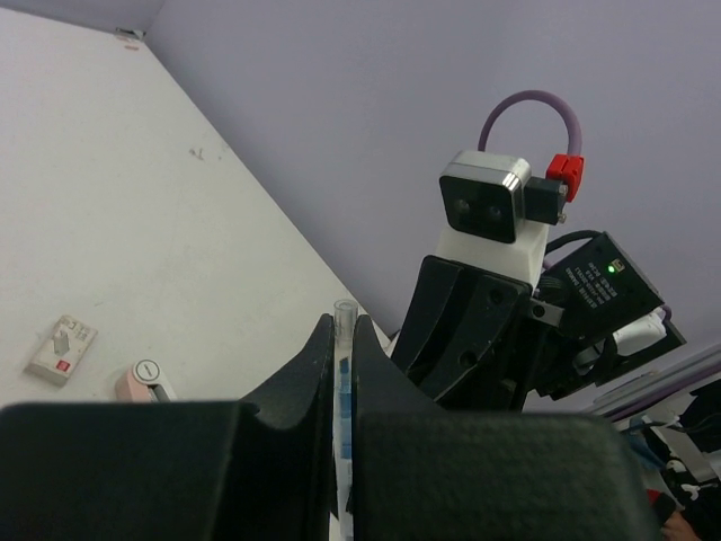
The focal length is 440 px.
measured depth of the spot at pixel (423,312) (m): 0.224
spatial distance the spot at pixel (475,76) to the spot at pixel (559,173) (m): 0.511
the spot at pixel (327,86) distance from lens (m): 0.736
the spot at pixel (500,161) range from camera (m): 0.214
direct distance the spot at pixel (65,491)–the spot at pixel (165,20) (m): 0.972
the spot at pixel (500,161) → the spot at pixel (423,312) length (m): 0.084
